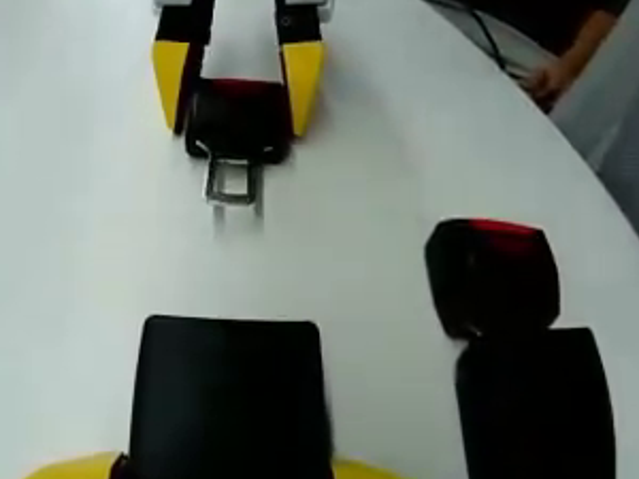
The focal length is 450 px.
Estimate how far from the lens point (39, 377) is. Answer in a sentence. The distance from the camera to point (39, 377) is 126 mm.
Point (346, 156) — depth? Answer in a sentence. The distance from the camera to point (346, 156) is 235 mm.
Straight-line distance, point (39, 377) to point (346, 156)? Answer in a sentence. Point (39, 377) and point (346, 156) are 178 mm apart.
Taking point (228, 352) as the closer one, how much farther is point (211, 128)? Answer in a sentence. The extra depth of point (211, 128) over point (228, 352) is 89 mm.
Is point (54, 477) at a shallower depth than point (79, 196)? Yes or no? Yes
distance camera point (96, 94)
Answer in a sentence. The distance between the lens and point (96, 94) is 246 mm.
distance point (79, 196) and point (211, 128)
Answer in a sentence. The segment joining point (79, 196) and point (211, 128) has a length of 70 mm.
